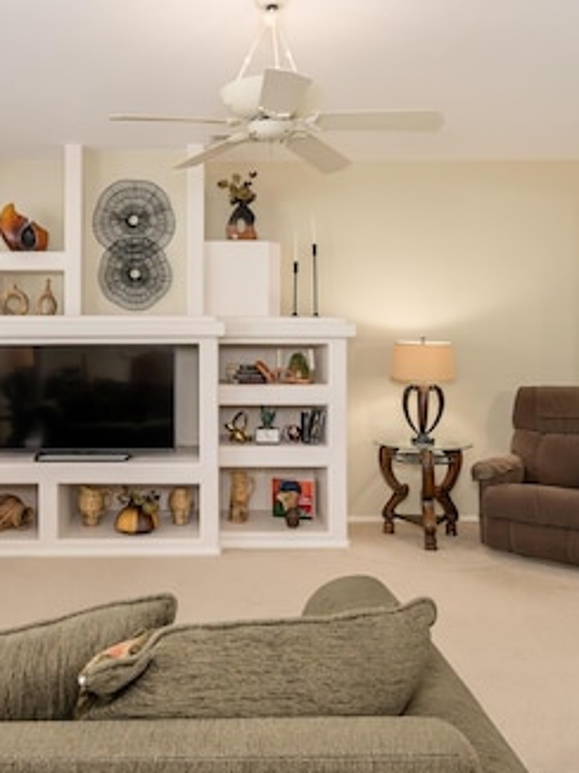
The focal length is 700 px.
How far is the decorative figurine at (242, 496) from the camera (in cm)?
471.9
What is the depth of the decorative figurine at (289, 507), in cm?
473.6
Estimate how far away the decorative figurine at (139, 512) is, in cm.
450.0
